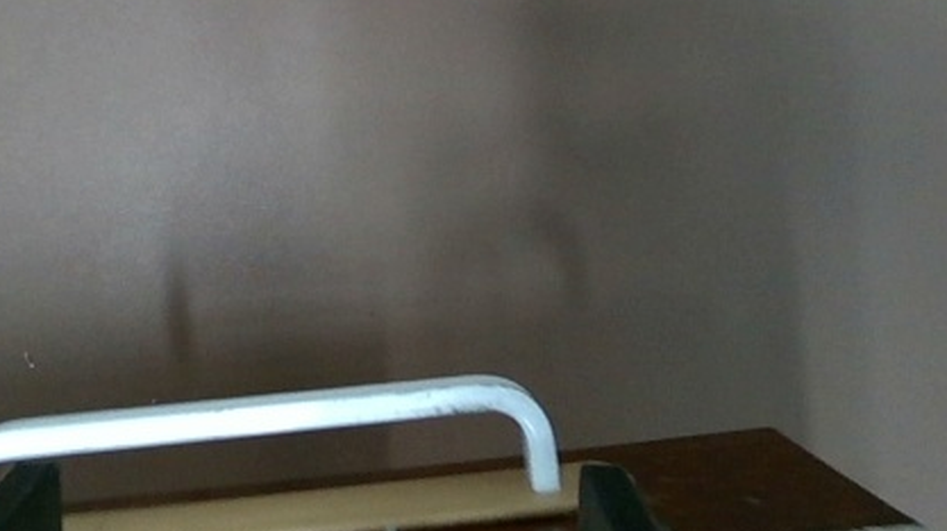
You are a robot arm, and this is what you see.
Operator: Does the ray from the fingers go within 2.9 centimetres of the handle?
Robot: yep
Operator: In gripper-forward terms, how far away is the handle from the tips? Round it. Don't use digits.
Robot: seven centimetres
